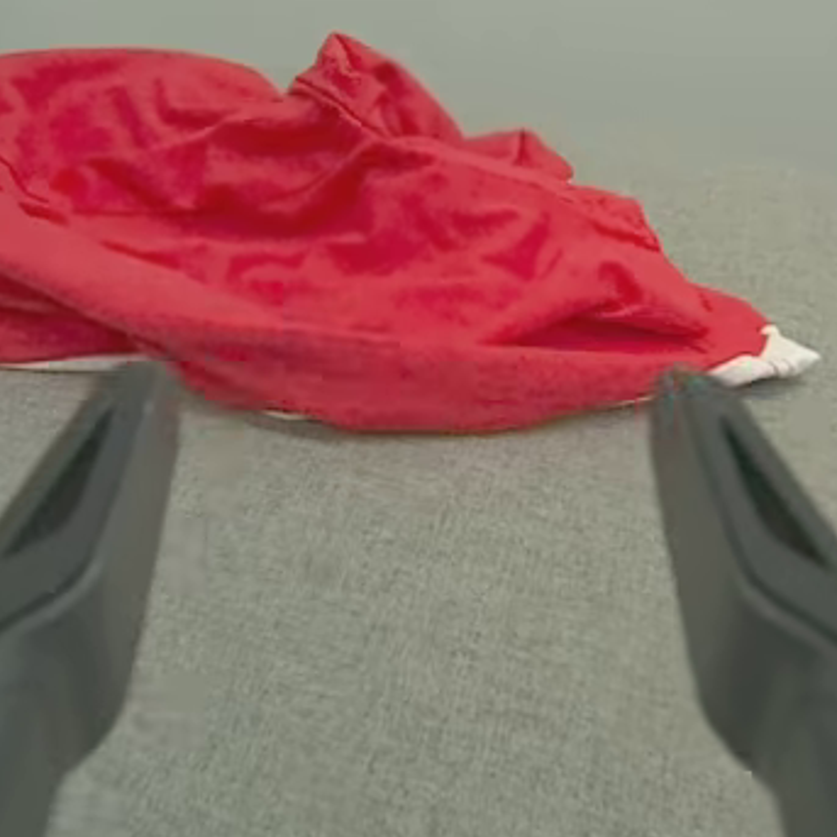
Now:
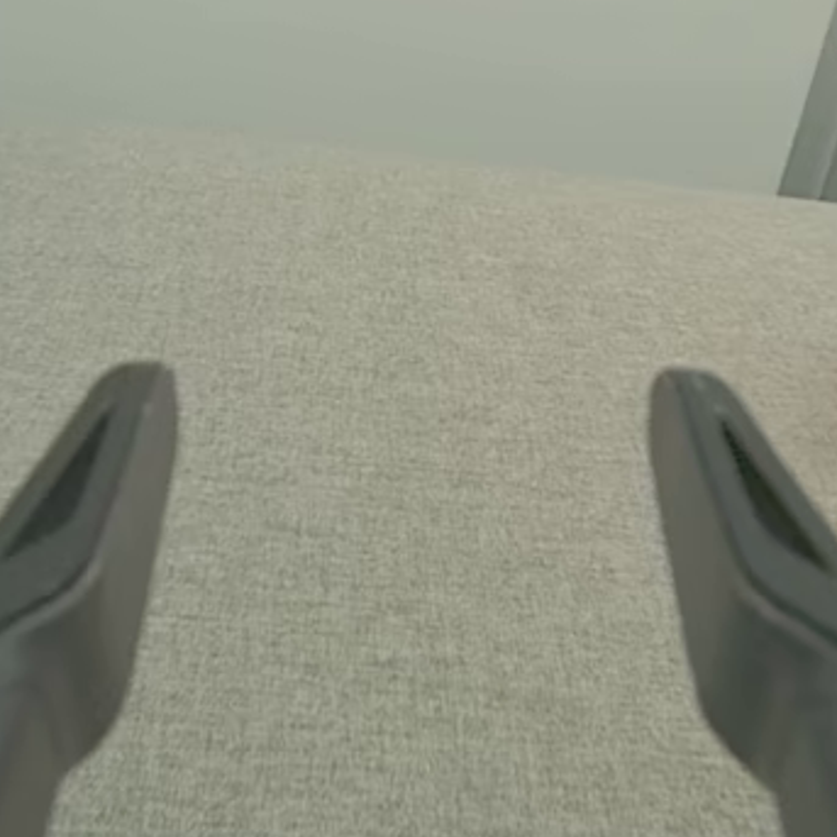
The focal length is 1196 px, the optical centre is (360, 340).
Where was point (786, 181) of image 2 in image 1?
out of view
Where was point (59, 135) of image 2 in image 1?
[545, 124]
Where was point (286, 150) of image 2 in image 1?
[757, 161]
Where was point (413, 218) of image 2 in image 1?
out of view
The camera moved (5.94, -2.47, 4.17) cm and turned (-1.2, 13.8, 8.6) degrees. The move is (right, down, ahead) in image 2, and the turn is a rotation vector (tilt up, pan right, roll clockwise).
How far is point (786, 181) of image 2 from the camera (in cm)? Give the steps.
Same point in image 1: out of view, so can't triangulate
Depth by eye ≈ 81.9 cm
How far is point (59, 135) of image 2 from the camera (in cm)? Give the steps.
Same point in image 1: (545, 124)
Lens distortion: small
Without the rotation = (545, 124) rotated by (1.2, -13.8, -8.6) degrees = (220, 95)
Shift in x = 220 − 59 = 161 px
Pixels from centre = 220 − 360 = -140 px
Depth = (focal length × move right − pixels from centre × move ahead) / shift = (1196 × 5.94 − (-140) × 4.17) / 161 = (7104.24 − (-583.8)) / 161 = 7688.04 / 161 = 47.8 cm
